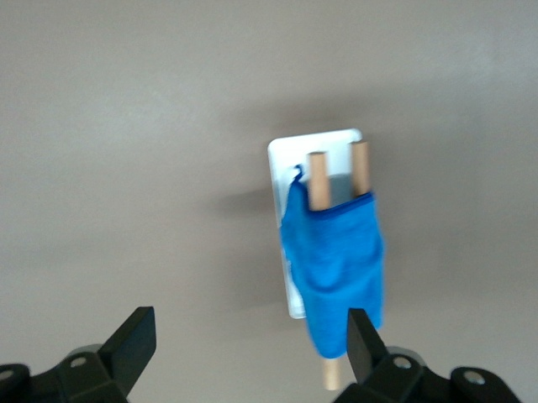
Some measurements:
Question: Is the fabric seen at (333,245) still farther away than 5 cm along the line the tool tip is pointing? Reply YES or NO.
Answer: YES.

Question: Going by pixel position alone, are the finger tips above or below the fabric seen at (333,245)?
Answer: In the image, the finger tips are below the fabric seen at (333,245).

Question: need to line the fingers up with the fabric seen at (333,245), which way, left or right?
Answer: Should be right.

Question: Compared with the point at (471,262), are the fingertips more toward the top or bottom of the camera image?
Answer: The fingertips are closer to the bottom edge than the point at (471,262).

